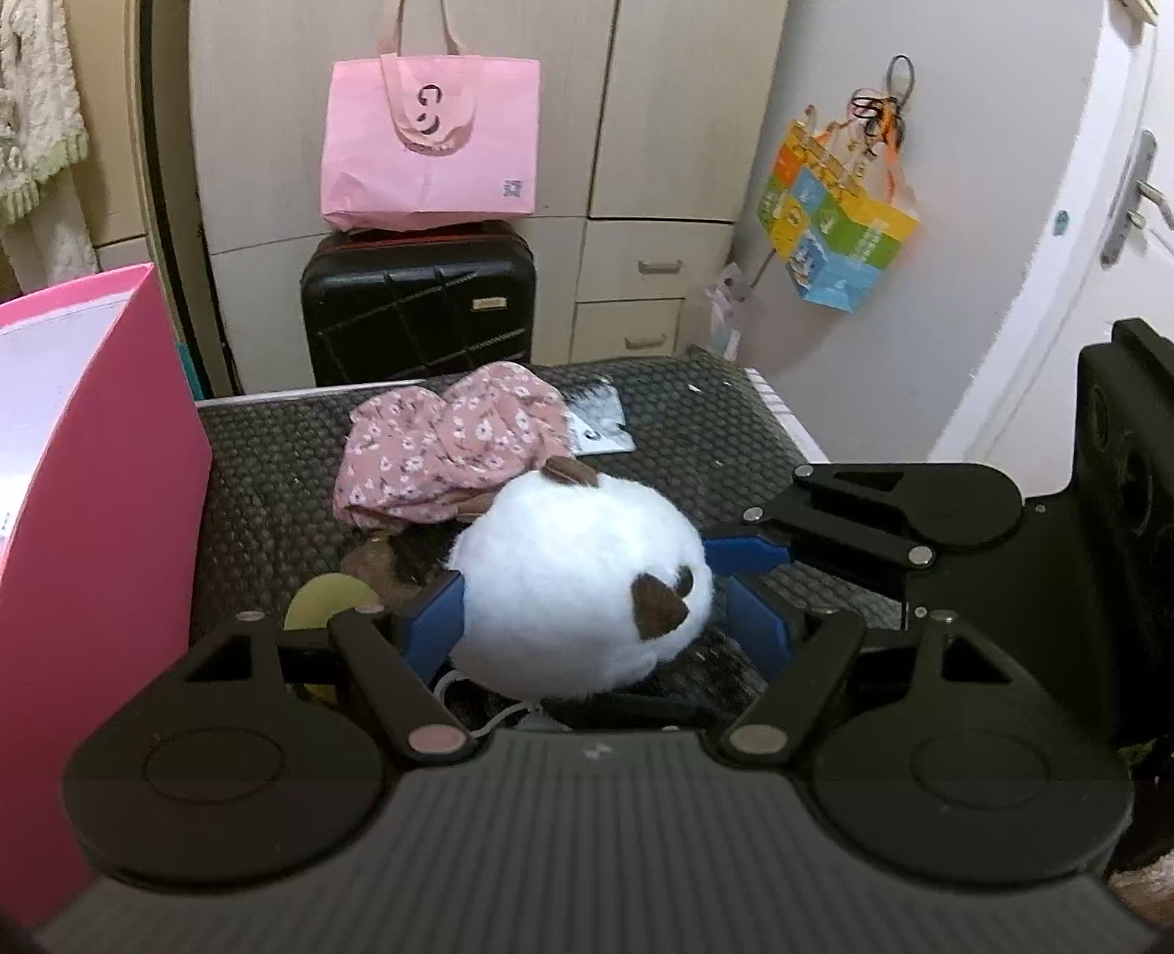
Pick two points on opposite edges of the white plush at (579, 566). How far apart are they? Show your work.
Actual size: about 5.8 cm
Edges: (576, 485), (584, 695)
Size in pixels = sqrt((584 - 576)^2 + (695 - 485)^2) = 210 px
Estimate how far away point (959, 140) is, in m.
0.523
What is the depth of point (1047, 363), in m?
0.583
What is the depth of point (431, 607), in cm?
11.6
